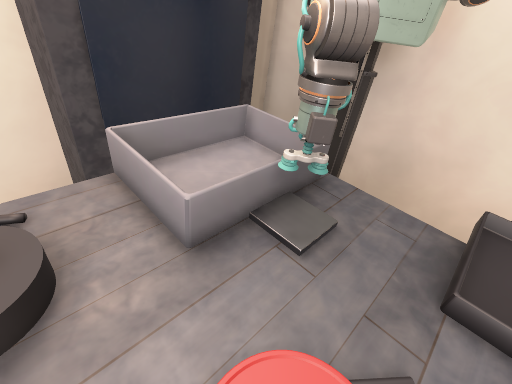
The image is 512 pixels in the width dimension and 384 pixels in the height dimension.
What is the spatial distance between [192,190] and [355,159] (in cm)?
136.2

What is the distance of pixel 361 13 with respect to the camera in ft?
0.910

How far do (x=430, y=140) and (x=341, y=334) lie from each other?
133.8 cm

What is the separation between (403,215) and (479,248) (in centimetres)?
13.6

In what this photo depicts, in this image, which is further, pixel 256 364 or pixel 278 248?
pixel 278 248

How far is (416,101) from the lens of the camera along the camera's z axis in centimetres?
131.4

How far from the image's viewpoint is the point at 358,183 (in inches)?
66.30

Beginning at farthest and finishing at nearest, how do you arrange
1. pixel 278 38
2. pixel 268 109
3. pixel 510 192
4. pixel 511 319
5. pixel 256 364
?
pixel 268 109 → pixel 278 38 → pixel 510 192 → pixel 511 319 → pixel 256 364

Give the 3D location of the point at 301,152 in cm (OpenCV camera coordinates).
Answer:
(7.0, -6.1, 40.3)

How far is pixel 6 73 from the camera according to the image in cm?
96.1

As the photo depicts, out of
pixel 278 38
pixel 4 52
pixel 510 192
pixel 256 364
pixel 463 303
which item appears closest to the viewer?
pixel 256 364

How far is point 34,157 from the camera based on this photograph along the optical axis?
1144 mm

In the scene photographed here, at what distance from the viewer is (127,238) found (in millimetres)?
412

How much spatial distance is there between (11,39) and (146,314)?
3.858 ft

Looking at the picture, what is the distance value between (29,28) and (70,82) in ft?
0.712

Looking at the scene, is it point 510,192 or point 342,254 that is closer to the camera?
point 342,254

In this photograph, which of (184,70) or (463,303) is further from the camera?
(184,70)

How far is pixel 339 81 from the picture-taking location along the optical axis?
319 millimetres

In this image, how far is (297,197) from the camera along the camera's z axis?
54.0 centimetres

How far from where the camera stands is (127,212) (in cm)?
46.1

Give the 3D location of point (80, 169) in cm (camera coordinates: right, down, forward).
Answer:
(-67.1, -8.6, 100.5)

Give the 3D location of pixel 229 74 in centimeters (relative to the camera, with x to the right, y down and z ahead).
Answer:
(-12.3, -54.5, 121.8)

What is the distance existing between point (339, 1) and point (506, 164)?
53.14 inches
